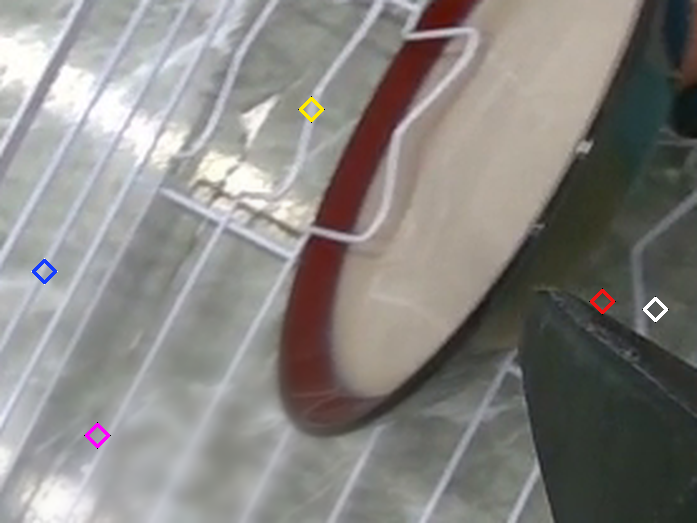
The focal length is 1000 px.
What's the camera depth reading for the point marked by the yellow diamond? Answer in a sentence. The z-distance from the camera to the point marked by the yellow diamond is 41.6 cm.
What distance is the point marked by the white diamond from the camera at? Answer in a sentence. Along the camera's viewing axis, the point marked by the white diamond is 40.6 cm out.
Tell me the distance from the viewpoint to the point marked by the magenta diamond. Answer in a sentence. The range from the camera to the point marked by the magenta diamond is 41.1 cm.
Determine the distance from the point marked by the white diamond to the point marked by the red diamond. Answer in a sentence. The 3D distance between the point marked by the white diamond and the point marked by the red diamond comes to 2.1 cm.
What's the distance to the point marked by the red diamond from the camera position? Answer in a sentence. The distance between the camera and the point marked by the red diamond comes out to 40.7 cm.
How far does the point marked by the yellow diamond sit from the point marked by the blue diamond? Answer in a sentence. The direct distance between the point marked by the blue diamond and the point marked by the yellow diamond works out to 13.3 cm.
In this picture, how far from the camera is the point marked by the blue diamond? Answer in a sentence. Seen from the camera, the point marked by the blue diamond lies at a depth of 41.6 cm.
